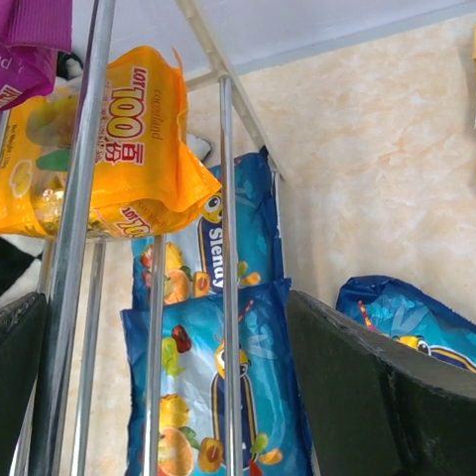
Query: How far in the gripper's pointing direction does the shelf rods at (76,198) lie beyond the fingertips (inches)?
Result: 1.2
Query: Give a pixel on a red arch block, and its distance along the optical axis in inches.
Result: not visible
